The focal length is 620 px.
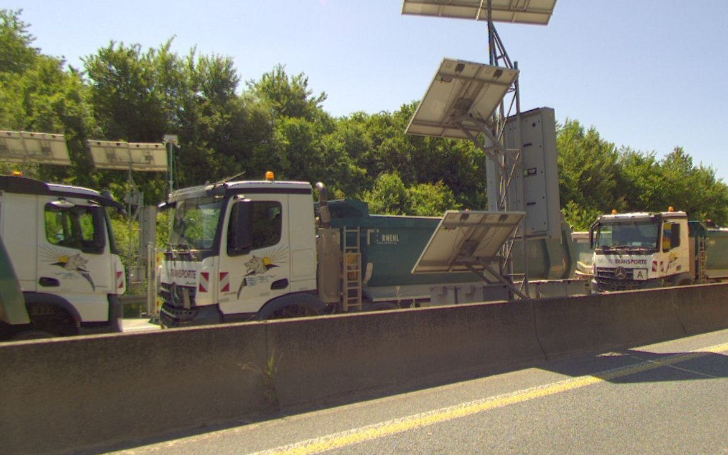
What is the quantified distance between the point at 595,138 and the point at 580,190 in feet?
45.8

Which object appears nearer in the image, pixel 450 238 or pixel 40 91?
pixel 450 238

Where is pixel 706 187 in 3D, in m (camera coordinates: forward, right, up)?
(65.59, 37.78, 4.33)

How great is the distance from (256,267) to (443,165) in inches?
1373

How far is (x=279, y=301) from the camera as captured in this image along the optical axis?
974cm

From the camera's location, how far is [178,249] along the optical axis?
1013cm

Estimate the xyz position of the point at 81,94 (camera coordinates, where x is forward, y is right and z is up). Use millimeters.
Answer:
(34843, -15165, 6900)

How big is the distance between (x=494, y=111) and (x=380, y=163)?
32565mm

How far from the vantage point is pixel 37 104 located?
33.4 metres

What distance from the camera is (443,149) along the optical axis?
145ft

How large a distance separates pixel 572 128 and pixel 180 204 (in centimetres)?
5479

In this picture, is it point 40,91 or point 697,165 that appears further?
point 697,165

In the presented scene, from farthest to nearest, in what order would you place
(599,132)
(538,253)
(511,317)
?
1. (599,132)
2. (538,253)
3. (511,317)

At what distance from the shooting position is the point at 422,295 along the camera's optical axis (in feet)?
37.4

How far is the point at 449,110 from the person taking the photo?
31.9 feet

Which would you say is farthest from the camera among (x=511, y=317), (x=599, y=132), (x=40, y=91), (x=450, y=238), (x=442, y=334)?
(x=599, y=132)

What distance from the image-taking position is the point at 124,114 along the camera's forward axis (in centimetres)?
3618

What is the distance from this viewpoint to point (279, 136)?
39166 mm

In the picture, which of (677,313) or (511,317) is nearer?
(511,317)

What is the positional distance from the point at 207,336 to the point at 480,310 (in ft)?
11.4

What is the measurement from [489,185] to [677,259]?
30.8ft

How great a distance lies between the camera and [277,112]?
4362 centimetres

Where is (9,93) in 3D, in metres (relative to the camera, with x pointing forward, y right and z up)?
(34.92, -18.94, 6.94)
